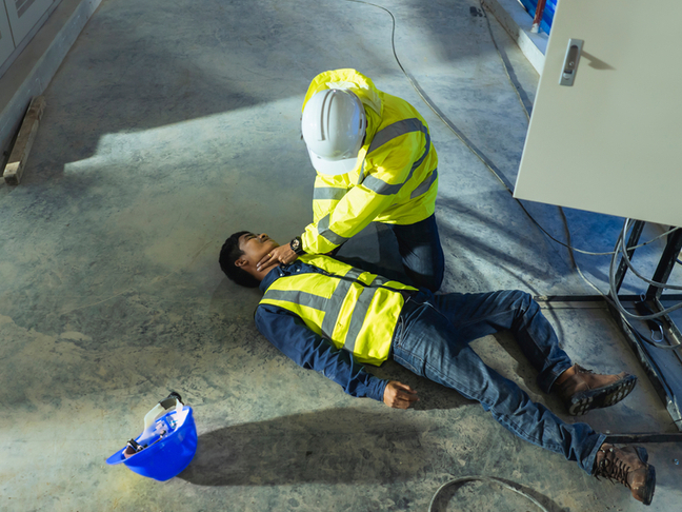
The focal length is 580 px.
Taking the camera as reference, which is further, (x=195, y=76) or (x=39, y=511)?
(x=195, y=76)

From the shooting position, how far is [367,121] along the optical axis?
101 inches

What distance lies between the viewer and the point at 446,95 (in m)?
5.02

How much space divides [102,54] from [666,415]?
5280mm

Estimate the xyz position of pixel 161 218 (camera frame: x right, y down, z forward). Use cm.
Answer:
(-111, -23, 358)

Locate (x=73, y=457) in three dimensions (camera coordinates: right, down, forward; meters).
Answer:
(-1.07, 0.81, 2.32)

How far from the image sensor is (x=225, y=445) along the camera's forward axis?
238 cm

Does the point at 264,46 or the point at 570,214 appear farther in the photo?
the point at 264,46

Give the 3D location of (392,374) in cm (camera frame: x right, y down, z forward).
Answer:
(23, 55, 269)

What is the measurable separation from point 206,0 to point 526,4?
354 centimetres

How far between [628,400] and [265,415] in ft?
5.33

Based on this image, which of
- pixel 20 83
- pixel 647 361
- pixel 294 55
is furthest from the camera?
pixel 294 55

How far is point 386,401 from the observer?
2490mm

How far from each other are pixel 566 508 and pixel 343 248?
1.81 m

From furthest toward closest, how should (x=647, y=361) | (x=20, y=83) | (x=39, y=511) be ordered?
(x=20, y=83) > (x=647, y=361) > (x=39, y=511)

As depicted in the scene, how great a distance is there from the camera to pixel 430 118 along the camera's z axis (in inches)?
185

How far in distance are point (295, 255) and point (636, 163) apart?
1.54m

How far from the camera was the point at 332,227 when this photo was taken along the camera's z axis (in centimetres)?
268

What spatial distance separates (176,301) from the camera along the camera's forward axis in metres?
3.04

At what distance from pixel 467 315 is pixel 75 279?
2075 mm

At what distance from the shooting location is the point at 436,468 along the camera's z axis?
2344 millimetres

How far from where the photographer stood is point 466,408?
8.45 feet

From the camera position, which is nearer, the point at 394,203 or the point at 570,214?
the point at 394,203
